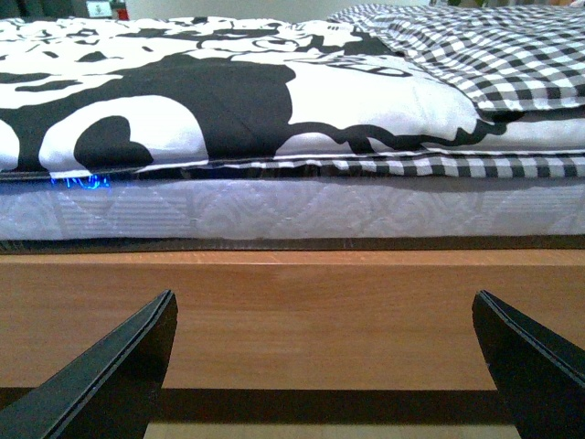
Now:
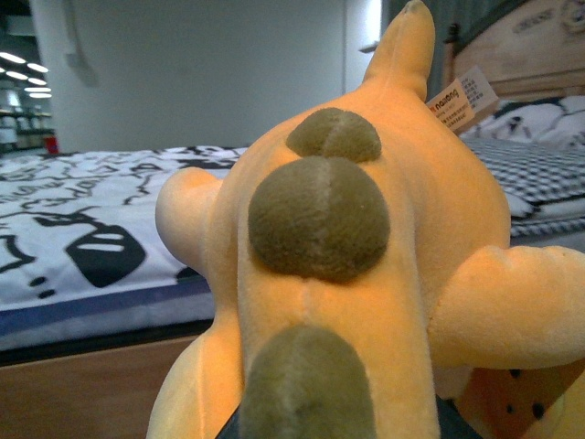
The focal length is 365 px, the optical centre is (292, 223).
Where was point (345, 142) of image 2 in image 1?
moved
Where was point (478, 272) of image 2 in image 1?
out of view
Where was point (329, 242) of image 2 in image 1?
moved
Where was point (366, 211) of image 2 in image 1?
moved
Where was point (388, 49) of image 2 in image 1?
out of view
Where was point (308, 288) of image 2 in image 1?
moved
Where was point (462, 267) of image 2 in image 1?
out of view
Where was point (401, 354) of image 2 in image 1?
moved
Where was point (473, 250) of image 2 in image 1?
out of view
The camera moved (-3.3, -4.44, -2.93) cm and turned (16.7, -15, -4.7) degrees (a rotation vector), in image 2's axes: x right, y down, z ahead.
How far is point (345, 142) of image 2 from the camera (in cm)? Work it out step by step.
Match in image 1: it moved, so can't triangulate
Estimated depth ≈ 7.2 cm
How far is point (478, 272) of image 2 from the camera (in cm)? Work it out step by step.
Match in image 1: out of view, so can't triangulate
Estimated depth ≈ 11.1 cm
